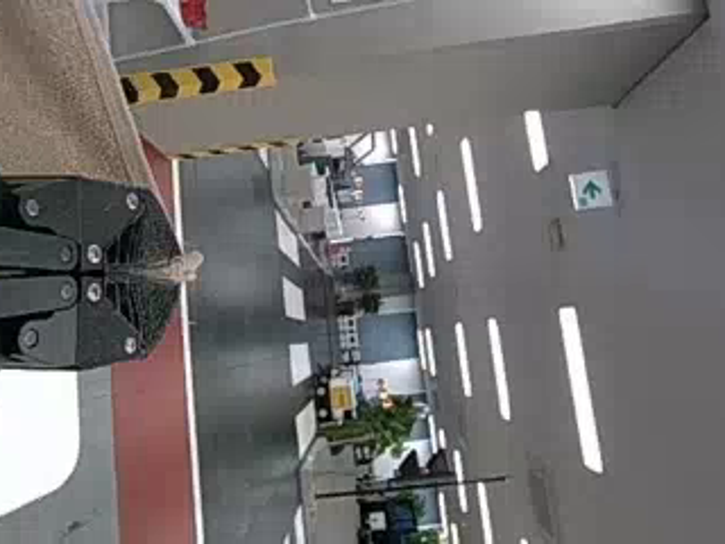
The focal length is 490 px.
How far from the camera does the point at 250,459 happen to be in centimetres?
403.7

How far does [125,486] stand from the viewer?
2.049 metres

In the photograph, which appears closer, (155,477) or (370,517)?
(155,477)

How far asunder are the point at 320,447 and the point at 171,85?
682.8 centimetres

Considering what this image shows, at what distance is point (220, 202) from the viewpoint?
13.515 feet

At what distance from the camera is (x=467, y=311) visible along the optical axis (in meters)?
7.911

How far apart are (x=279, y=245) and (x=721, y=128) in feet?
17.694

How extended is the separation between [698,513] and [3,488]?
128.05 inches

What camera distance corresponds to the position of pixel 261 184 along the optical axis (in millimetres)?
6068

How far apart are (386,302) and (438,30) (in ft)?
45.589

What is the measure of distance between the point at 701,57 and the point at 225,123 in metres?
2.266

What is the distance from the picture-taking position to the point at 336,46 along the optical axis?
216.4 cm

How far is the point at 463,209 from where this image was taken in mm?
7455

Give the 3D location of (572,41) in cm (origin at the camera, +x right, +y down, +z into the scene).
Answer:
(94.8, -104.3, 224.3)

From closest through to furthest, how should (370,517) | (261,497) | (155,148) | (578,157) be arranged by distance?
1. (155,148)
2. (578,157)
3. (261,497)
4. (370,517)

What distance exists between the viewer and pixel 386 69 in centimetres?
225.8

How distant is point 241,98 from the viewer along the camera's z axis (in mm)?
2345

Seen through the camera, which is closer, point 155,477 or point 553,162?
point 155,477

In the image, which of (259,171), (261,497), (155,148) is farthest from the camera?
(259,171)

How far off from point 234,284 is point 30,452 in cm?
389.1

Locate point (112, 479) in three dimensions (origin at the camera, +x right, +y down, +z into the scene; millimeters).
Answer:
(-997, 826, 1913)

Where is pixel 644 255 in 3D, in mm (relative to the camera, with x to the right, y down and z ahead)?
(1607, -97, 2849)

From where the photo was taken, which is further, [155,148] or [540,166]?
[540,166]
